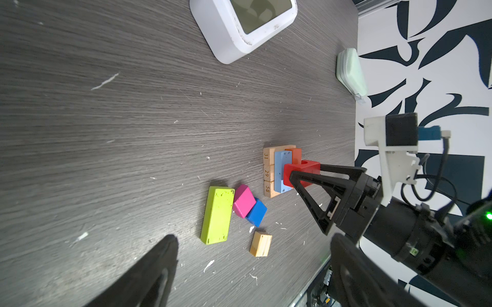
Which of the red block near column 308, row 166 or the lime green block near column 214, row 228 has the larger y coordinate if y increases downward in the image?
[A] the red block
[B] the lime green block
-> B
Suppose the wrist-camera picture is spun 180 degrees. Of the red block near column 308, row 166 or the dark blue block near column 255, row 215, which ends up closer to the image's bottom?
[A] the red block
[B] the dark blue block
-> A
